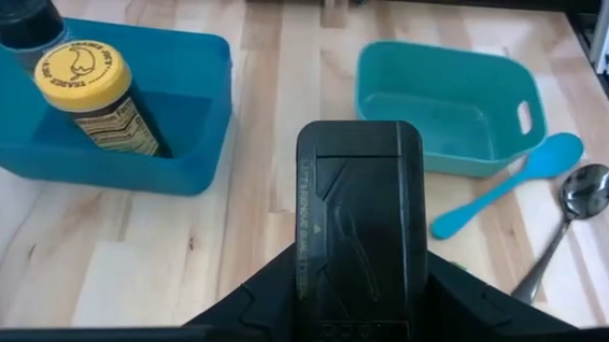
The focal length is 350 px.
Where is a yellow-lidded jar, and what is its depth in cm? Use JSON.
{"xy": [83, 79], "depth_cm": 20.0}
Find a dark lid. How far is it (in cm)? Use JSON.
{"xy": [24, 22], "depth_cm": 22.8}
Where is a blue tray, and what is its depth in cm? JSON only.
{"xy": [14, 124], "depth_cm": 28.8}
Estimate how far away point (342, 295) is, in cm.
7.5
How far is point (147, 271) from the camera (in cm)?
26.1
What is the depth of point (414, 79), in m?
0.334
